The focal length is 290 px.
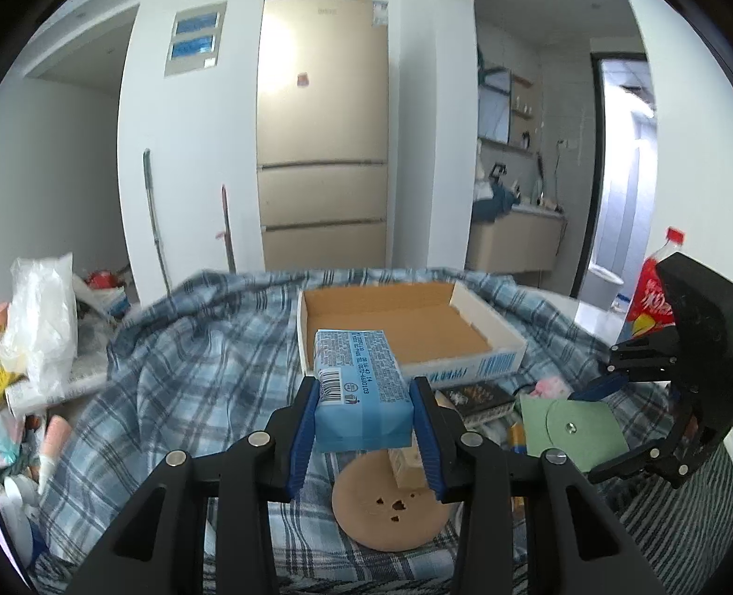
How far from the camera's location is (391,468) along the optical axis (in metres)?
0.177

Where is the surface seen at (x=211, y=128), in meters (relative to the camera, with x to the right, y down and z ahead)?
(-0.839, -0.933, 1.198)

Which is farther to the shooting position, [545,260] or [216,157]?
[545,260]

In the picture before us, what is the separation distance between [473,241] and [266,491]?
1.615 metres

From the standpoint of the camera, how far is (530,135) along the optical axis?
5.482 feet

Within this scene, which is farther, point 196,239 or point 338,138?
point 196,239

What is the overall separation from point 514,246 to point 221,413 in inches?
65.50

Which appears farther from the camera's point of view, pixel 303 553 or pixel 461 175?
pixel 461 175

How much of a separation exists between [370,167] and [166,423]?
3.601 ft

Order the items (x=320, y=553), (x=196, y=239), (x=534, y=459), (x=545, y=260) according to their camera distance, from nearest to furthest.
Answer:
(x=534, y=459) → (x=320, y=553) → (x=196, y=239) → (x=545, y=260)

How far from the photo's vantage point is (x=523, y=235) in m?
1.482

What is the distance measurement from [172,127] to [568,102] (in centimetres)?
260.2

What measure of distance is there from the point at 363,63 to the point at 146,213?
54.85 inches

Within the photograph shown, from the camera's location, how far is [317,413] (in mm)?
106

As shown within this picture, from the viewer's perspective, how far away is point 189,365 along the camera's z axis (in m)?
0.293

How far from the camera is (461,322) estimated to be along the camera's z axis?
40.1cm

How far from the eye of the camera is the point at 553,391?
0.746ft

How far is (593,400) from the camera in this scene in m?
0.182

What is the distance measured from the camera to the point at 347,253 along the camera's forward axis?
120.4 cm

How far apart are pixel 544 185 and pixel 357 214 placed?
5.373 ft

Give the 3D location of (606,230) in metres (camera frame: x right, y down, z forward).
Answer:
(2.551, -0.749, 2.205)

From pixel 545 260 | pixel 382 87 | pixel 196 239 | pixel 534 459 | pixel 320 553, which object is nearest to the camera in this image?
pixel 534 459

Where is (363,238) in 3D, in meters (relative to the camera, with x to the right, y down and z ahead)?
(-0.012, -0.246, 1.194)
